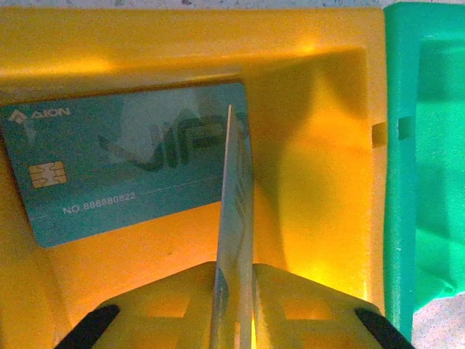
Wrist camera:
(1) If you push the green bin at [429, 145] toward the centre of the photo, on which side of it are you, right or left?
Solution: right
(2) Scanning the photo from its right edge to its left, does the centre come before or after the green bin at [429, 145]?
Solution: after
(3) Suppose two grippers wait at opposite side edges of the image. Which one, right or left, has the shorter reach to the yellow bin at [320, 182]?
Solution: right
